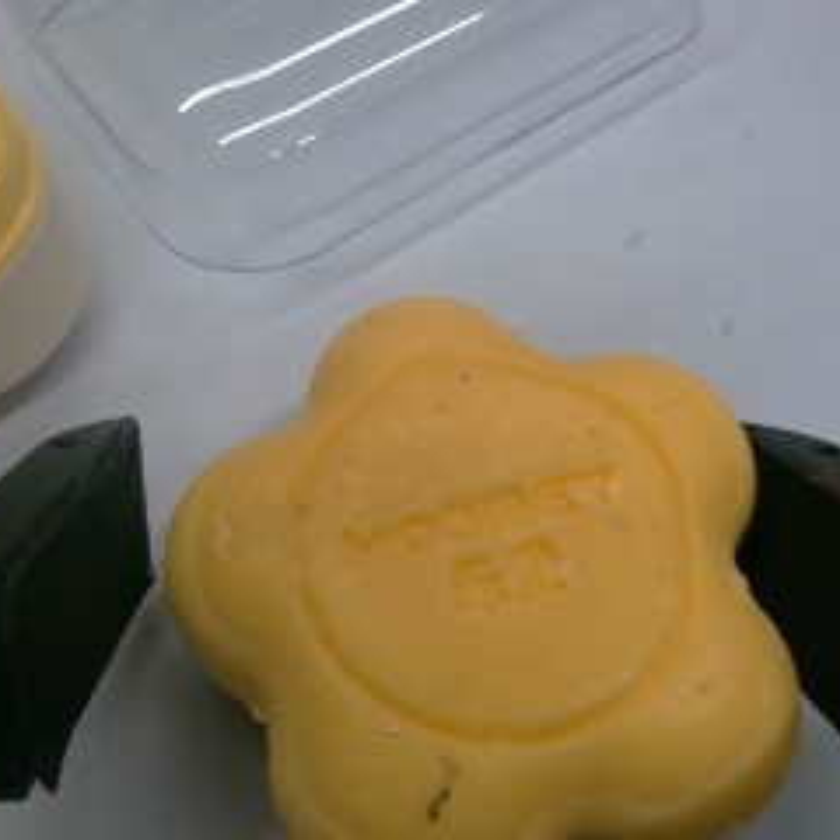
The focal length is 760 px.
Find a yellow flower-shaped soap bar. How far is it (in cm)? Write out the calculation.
Location: (463, 603)
Edges: (169, 570), (733, 570)
Size in pixels = 733 - 169 = 564 px
Physical size ≈ 5.4 cm
Depth = focal length * physical size / size in pixels = 760 * 5.4 / 564 = 7.3 cm
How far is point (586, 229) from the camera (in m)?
0.133
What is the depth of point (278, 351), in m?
0.123
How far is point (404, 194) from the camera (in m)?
0.138
